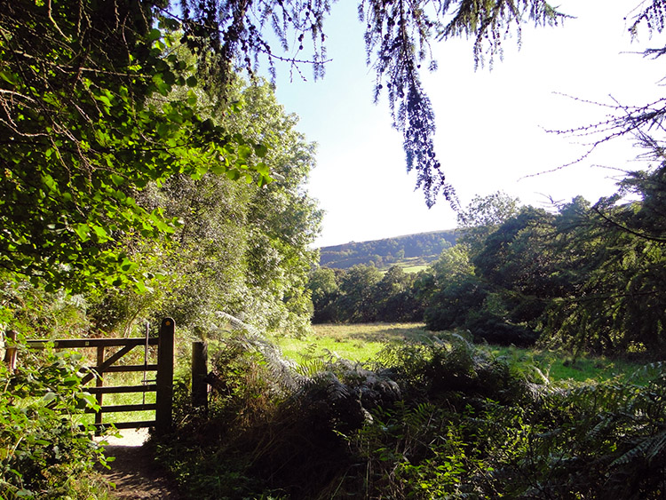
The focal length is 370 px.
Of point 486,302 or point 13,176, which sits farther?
point 486,302

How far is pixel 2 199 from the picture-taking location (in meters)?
2.48

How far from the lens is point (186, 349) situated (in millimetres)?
7758

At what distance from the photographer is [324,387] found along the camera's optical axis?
4320 mm

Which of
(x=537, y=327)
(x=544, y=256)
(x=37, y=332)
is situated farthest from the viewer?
(x=37, y=332)

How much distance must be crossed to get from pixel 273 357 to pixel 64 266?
2741 mm

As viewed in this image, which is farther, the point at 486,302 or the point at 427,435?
the point at 486,302

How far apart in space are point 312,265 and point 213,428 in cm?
2028

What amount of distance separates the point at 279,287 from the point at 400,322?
27.0 metres

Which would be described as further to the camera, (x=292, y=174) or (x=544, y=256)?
(x=292, y=174)

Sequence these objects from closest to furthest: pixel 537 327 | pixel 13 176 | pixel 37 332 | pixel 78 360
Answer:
1. pixel 13 176
2. pixel 78 360
3. pixel 537 327
4. pixel 37 332

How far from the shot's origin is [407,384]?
5.05m

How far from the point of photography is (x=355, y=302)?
54469mm

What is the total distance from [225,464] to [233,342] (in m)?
1.73

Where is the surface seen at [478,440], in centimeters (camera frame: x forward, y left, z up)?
(322, -126, -166)

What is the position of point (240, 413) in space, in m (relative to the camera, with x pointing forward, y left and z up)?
(4.71, 1.18, -2.08)

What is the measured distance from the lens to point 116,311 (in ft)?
33.7

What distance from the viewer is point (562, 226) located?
406 cm

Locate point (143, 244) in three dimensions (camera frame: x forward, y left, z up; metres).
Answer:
(8.16, 4.17, 0.12)

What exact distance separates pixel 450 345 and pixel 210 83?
15.2 ft

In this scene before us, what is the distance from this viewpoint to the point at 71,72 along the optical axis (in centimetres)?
212

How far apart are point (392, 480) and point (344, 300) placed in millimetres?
52959

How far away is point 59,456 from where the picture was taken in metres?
3.00
